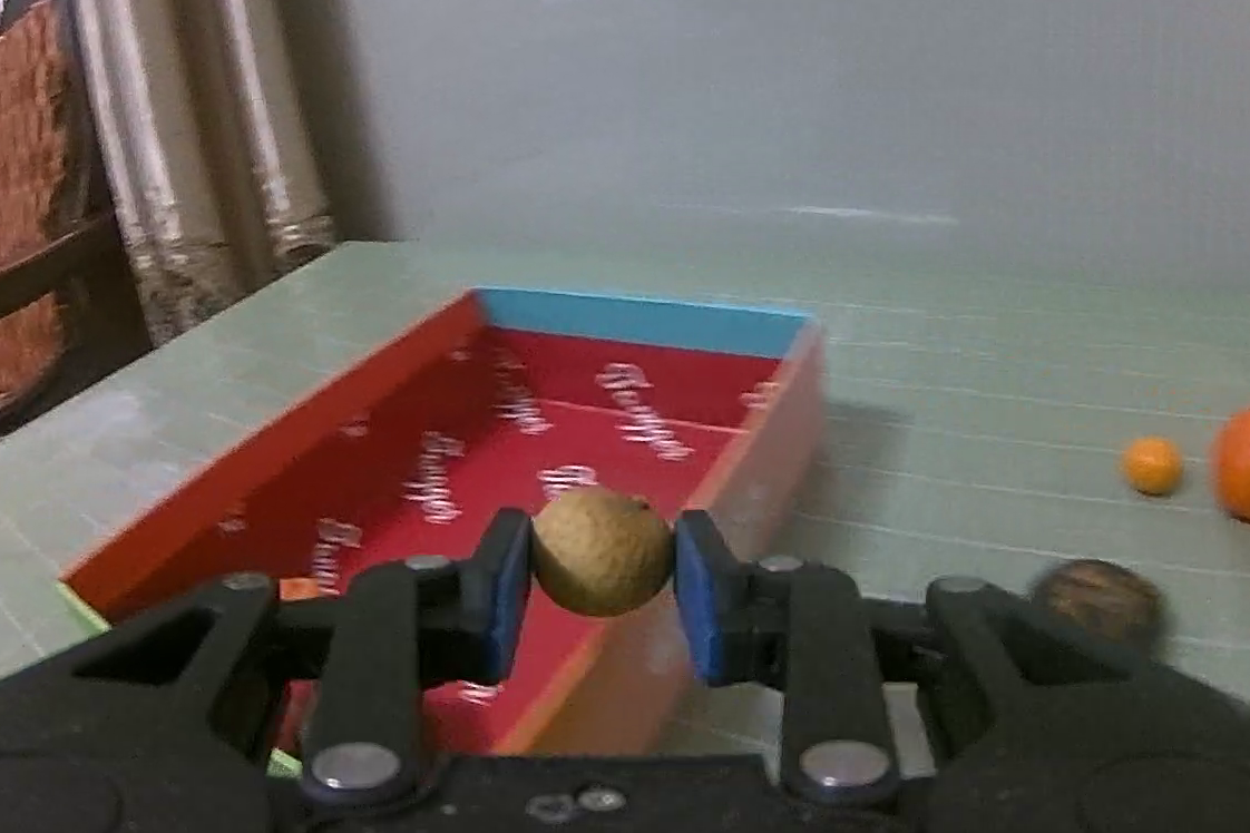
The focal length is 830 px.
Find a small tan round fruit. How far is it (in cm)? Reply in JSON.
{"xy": [602, 551], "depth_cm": 11.9}
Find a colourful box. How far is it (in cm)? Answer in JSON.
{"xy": [443, 399], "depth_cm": 36.5}
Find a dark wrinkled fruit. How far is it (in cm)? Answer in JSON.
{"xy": [1099, 601], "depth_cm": 18.7}
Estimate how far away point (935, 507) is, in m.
0.277
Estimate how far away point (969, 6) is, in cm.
41.1
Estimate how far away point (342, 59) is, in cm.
69.9
